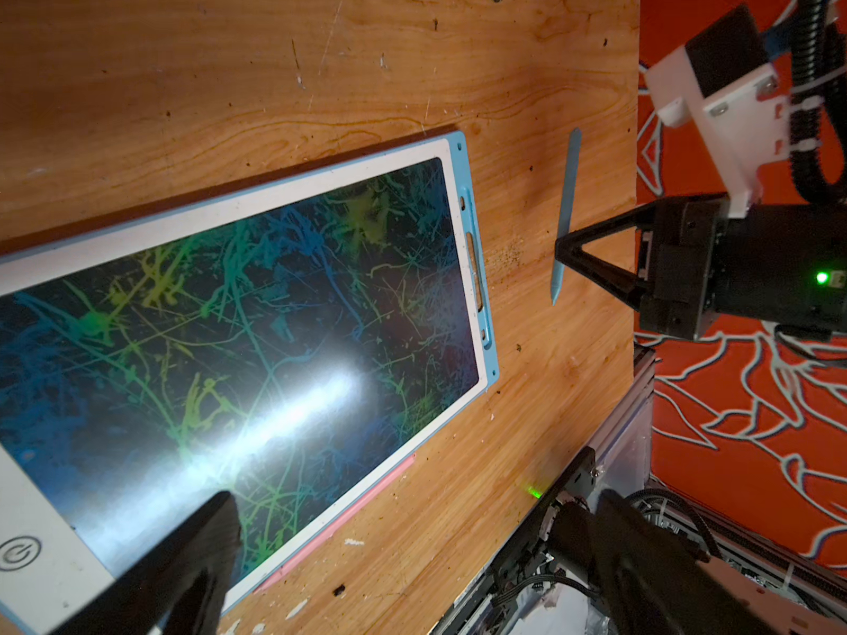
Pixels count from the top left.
* **Euclidean distance to the pink strip at (341, 521) from fingertips:** 16.6 cm.
